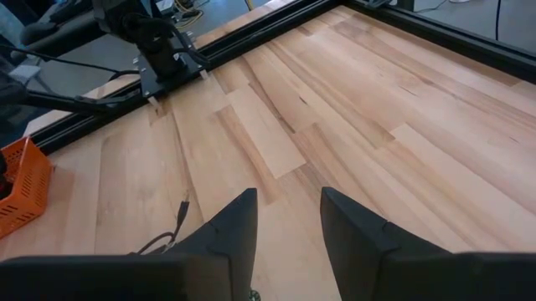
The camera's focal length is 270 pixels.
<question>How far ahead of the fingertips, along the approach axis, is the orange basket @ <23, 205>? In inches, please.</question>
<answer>8.7 in or so.</answer>
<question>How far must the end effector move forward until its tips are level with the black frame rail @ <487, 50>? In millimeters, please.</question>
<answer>The black frame rail @ <487, 50>: 255 mm.</answer>
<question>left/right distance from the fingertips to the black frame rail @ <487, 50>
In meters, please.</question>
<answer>Something like 0.258 m right.</answer>
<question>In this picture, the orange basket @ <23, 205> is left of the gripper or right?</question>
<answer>For the orange basket @ <23, 205>, it's left.</answer>
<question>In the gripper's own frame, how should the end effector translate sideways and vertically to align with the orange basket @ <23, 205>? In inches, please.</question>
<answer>Move the gripper 13.4 in left and 5.5 in down.</answer>
